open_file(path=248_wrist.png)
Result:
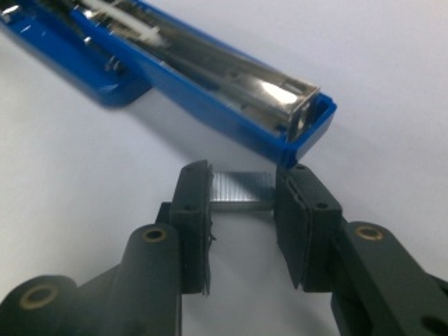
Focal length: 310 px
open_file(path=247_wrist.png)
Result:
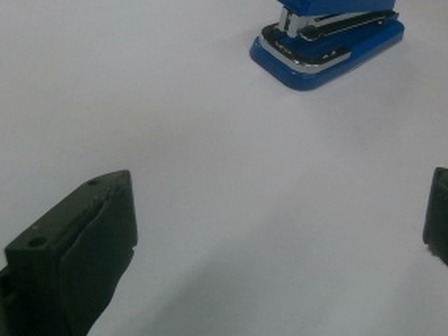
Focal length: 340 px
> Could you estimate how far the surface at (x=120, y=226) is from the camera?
Approx. 86 mm.
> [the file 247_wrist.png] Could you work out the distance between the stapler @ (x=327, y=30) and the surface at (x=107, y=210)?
Approx. 197 mm.
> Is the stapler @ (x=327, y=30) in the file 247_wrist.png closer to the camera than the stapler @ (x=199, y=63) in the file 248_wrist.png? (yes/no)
No.
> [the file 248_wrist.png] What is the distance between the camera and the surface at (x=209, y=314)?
Approx. 94 mm.
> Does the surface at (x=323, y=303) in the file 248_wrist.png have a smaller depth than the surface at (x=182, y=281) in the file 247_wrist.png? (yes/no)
Yes.
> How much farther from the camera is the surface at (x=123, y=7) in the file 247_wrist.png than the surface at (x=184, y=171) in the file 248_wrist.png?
178 mm.
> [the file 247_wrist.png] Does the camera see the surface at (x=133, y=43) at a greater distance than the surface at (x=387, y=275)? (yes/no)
Yes.
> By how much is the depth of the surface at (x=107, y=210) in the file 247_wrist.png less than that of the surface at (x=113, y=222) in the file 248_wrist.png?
30 mm.
